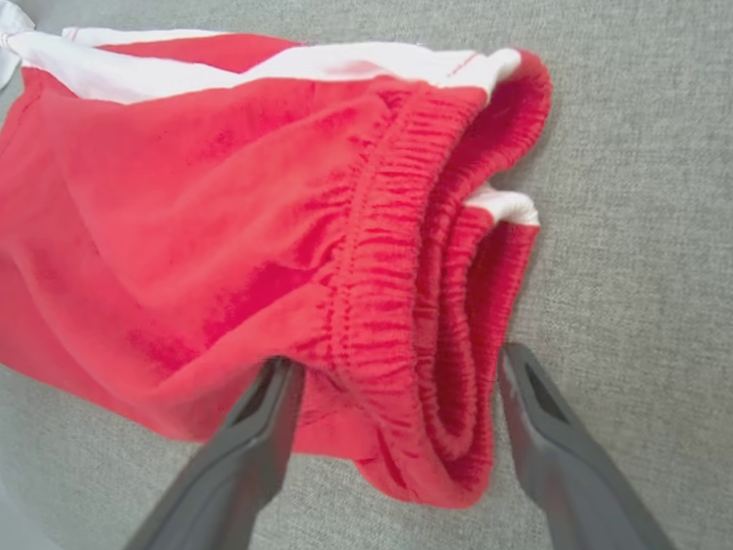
In this photo, of point column 695, row 537 and point column 168, row 36, the more distant one is point column 168, row 36.
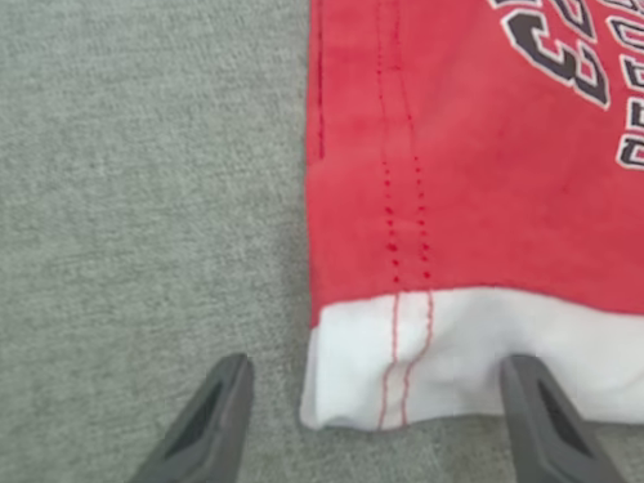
In this photo, of point column 68, row 92 and point column 407, row 447, the more distant one is point column 68, row 92.
